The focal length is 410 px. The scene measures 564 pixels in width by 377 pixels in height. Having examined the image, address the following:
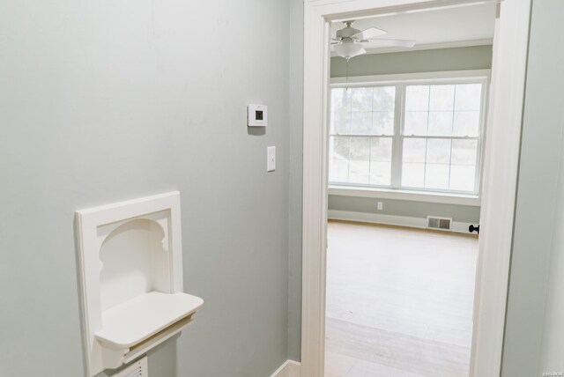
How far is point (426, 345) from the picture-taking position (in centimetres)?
272

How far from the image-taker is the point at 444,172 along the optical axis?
18.6 feet

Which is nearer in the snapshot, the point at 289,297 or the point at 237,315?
the point at 237,315

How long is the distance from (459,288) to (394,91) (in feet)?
10.0

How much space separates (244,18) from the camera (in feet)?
5.59

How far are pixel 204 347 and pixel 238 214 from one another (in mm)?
555

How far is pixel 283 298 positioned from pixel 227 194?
80cm

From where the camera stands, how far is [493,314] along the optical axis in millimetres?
1769

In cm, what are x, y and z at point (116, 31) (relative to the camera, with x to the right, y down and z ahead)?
(-47, -44, 116)

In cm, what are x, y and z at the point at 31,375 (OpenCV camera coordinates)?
(-62, 46, 101)

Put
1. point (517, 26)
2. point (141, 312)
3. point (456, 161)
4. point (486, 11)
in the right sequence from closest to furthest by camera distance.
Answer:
point (141, 312) < point (517, 26) < point (486, 11) < point (456, 161)

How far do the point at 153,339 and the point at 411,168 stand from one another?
515 centimetres

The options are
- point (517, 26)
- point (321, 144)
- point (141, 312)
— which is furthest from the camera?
point (321, 144)

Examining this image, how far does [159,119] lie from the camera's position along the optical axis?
1327mm

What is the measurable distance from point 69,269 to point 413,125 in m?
5.35

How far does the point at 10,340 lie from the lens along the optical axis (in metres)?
0.96

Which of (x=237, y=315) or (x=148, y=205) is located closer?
(x=148, y=205)

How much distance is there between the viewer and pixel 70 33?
1039 mm

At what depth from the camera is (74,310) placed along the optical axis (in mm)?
1105

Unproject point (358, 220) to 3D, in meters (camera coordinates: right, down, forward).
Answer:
(1.15, 0.49, 6.20)

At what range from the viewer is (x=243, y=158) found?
1.78 metres

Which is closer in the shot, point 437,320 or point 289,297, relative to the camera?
point 289,297

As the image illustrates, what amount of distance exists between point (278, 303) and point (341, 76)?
4.57 meters
